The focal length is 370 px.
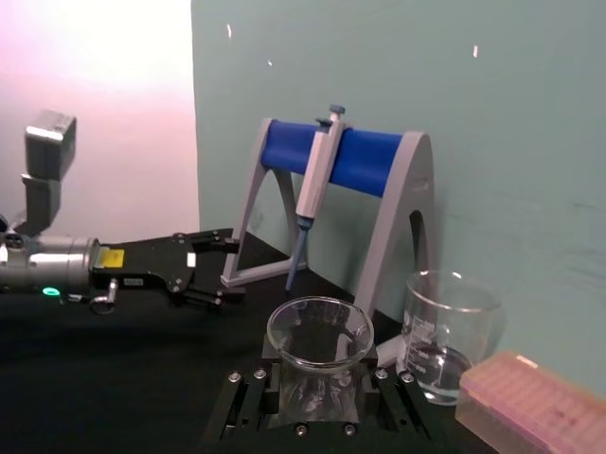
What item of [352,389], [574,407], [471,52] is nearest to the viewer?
[352,389]

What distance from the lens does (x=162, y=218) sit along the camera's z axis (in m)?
1.088

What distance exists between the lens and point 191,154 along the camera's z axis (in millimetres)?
1077

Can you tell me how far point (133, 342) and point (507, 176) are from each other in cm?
47.1

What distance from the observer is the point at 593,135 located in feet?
1.063

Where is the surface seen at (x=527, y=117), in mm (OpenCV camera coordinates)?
(224, -108, 365)

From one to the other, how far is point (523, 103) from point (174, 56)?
88.7cm

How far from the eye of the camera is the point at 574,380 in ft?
1.195

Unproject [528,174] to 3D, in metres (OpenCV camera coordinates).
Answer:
(0.229, -0.053, 0.371)

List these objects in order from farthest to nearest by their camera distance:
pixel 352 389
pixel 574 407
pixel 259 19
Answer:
pixel 259 19, pixel 574 407, pixel 352 389

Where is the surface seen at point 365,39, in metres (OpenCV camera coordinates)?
(0.091, -0.263, 0.517)

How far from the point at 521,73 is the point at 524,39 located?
0.031 m

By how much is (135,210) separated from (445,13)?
2.979ft

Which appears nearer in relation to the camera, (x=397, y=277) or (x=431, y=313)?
(x=431, y=313)

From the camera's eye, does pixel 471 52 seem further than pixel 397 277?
No

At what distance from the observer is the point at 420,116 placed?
0.464 meters

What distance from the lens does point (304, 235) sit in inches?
18.38

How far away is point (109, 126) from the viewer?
0.949m

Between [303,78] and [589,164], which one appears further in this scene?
[303,78]

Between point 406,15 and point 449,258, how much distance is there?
12.06 inches

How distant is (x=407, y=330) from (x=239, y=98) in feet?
2.124

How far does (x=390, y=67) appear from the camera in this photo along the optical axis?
1.606 ft

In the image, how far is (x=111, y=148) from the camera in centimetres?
96.7
